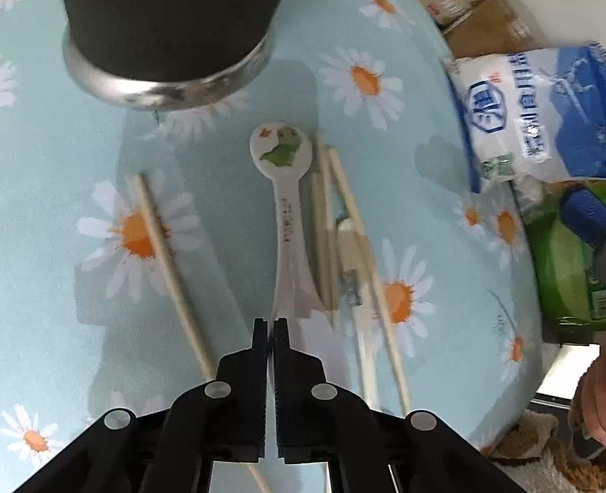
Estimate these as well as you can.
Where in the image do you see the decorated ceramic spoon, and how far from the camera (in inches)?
x=283, y=193, 5.8 inches

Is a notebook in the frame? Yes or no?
No.

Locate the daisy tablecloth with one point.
x=11, y=214

